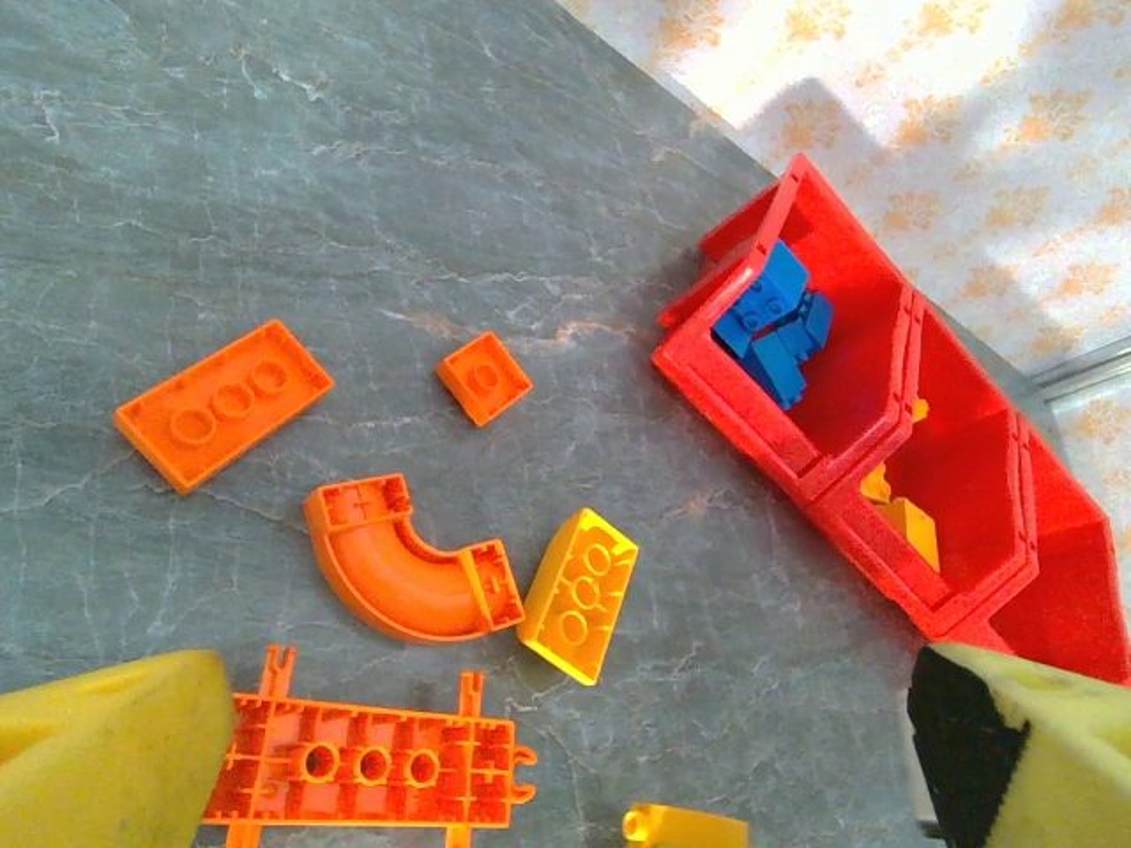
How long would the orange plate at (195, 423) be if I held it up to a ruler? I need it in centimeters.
6.5

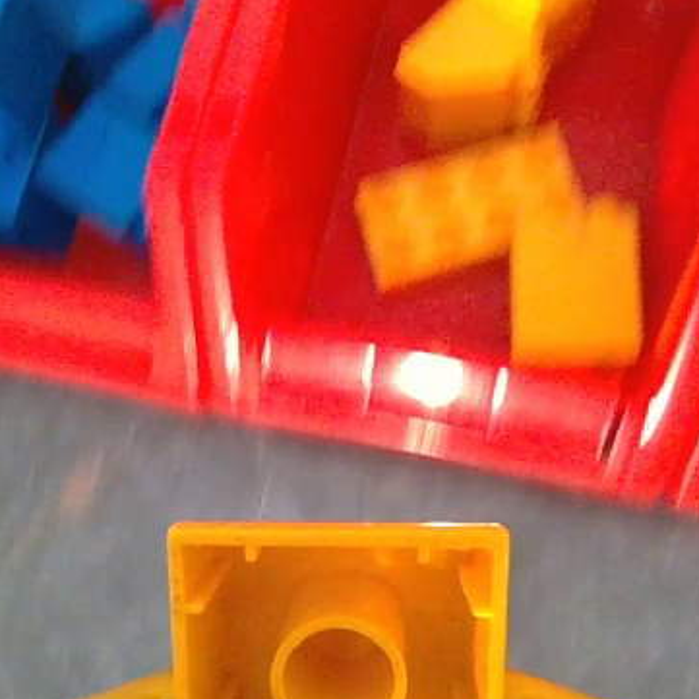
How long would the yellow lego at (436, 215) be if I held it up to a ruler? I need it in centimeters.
6.4

